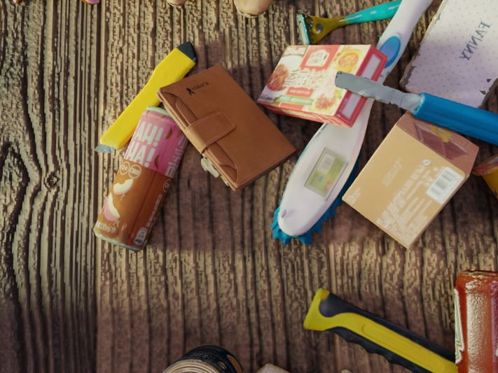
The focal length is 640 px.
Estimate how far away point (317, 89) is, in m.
0.63
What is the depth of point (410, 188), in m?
0.58
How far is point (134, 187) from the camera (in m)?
0.65
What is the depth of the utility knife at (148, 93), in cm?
72.2
